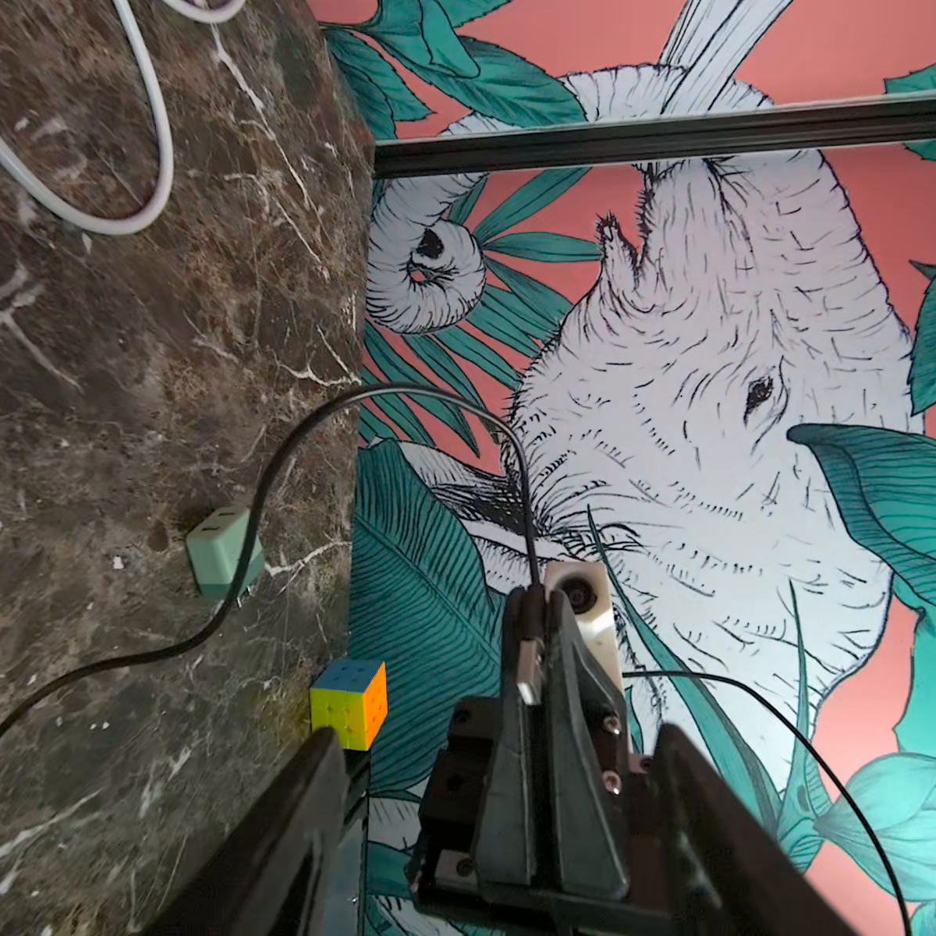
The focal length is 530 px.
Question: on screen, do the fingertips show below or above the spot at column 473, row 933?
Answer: Above.

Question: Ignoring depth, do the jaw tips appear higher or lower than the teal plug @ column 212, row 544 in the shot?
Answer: Lower.

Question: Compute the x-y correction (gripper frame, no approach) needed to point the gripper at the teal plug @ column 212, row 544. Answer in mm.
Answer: Left 177 mm and down 110 mm.

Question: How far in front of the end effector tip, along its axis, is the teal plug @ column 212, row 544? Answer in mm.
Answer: 211 mm.

